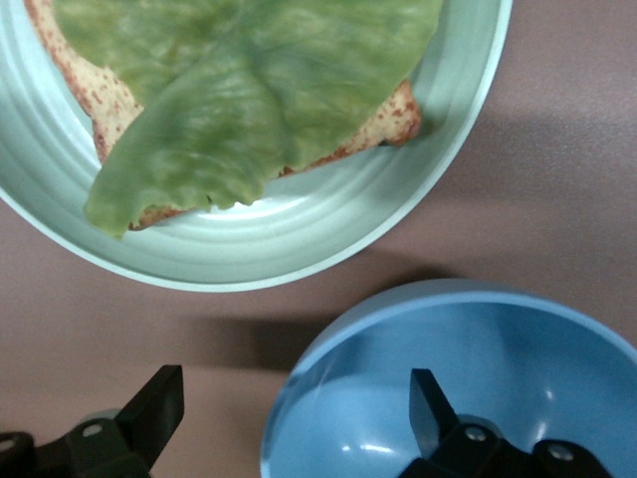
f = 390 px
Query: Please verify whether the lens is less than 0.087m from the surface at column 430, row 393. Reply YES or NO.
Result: NO
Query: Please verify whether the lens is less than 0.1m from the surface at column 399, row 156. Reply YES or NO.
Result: NO
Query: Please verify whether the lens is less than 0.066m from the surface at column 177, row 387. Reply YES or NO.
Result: NO
